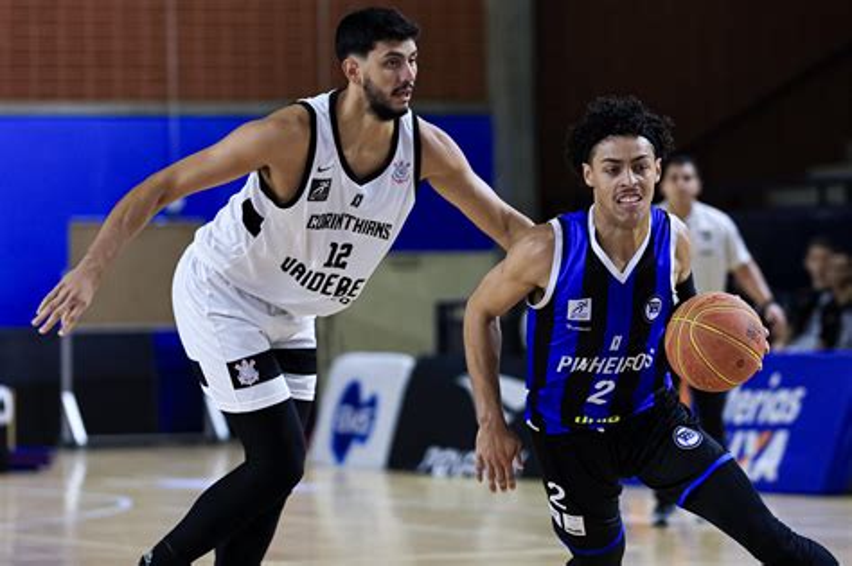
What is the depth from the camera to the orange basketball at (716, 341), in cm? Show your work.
Opposite edges: (664, 343), (769, 343)
Actual span across the view ~ 30.3 cm
Span in the image = 769 - 664 = 105 px
Focal length ~ 2830 px
Depth = focal length * actual span / span in the image = 2830 * 30.3 / 105 = 816.7 cm
